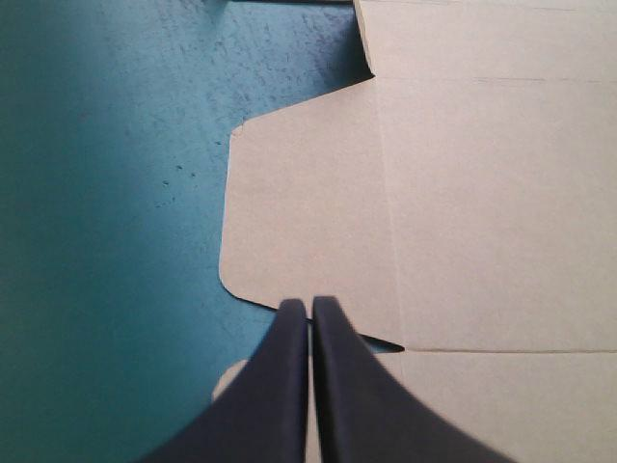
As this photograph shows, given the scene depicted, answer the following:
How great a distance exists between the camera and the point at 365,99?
0.344 meters

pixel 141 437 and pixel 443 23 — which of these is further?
pixel 443 23

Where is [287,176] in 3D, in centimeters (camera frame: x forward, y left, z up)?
(30.5, 1.1, 2.0)

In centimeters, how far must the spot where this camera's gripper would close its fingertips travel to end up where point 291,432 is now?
5.5

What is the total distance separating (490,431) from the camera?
0.235m

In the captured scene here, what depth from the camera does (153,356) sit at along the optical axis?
24.3cm

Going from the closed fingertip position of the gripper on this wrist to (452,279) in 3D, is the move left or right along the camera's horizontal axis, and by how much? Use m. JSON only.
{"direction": "right", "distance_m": 0.084}

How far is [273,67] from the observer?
355 mm

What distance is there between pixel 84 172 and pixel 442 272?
22.5 cm

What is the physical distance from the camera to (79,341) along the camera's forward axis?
0.244m

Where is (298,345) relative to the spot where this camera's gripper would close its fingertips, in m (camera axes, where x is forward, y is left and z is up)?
(-0.028, 0.003, 0.005)

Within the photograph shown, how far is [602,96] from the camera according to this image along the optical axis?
1.189ft

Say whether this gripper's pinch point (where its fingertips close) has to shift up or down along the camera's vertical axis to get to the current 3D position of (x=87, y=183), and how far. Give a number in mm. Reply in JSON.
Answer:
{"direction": "up", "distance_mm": 46}

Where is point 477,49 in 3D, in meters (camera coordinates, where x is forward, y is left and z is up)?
(0.379, -0.137, 0.125)

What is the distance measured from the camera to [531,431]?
0.775 feet

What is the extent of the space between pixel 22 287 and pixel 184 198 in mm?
97

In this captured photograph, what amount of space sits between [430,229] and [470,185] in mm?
46

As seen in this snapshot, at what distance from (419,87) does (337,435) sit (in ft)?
1.064

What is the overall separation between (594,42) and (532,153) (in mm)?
144

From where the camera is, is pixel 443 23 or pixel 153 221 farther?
pixel 443 23

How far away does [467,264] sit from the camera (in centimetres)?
28.1

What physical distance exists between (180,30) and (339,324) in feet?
1.081

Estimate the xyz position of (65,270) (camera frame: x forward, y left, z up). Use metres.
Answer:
(0.263, 0.131, -0.034)

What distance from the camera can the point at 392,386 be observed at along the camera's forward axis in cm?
7.7
